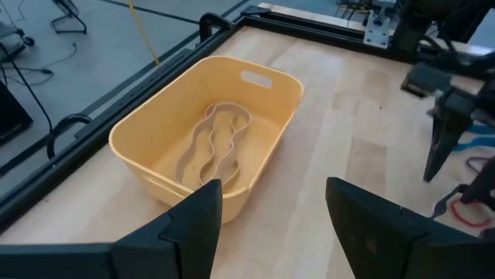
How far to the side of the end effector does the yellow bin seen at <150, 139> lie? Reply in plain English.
Close to 123 mm left.
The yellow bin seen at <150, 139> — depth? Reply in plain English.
Its depth is about 284 mm.
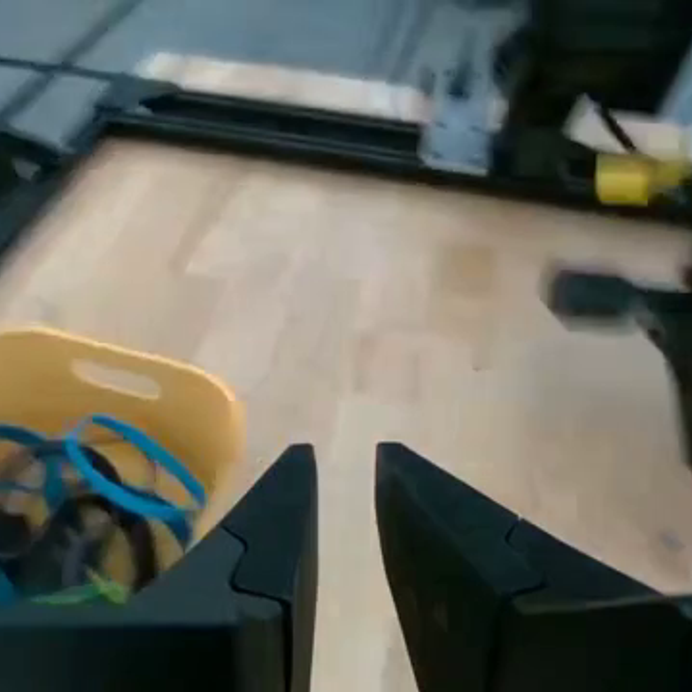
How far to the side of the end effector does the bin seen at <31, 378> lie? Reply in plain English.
Close to 137 mm left.
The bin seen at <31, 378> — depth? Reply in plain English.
Its depth is about 312 mm.
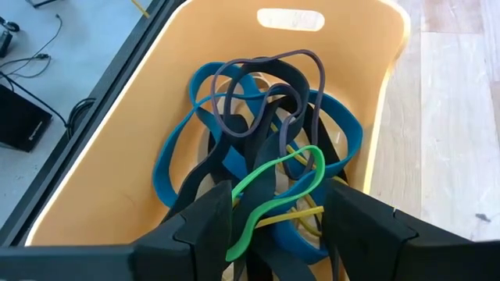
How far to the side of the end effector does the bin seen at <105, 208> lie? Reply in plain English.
Close to 92 mm left.
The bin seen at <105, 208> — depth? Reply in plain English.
Its depth is about 140 mm.
